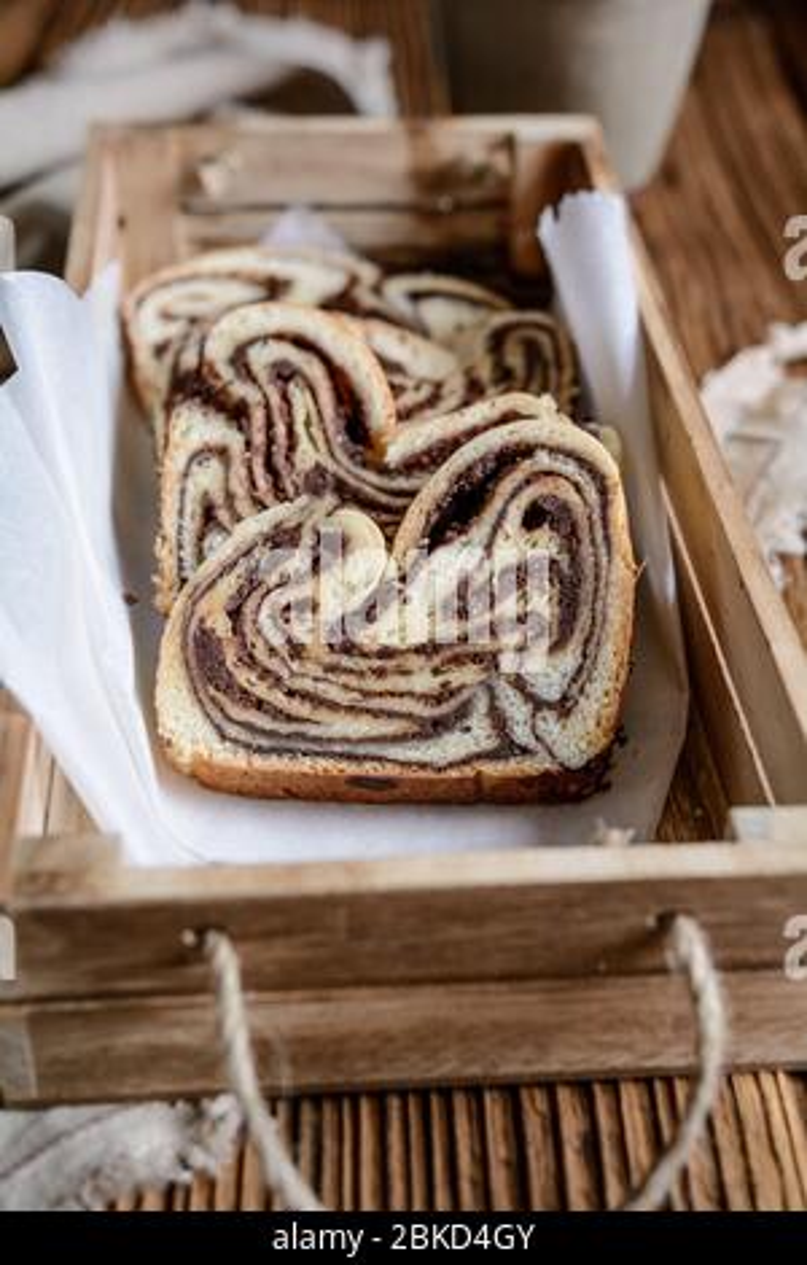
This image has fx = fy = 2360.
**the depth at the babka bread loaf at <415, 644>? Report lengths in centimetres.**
That's 59.2 cm.

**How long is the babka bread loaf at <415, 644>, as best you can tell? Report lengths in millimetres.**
Maybe 125 mm.

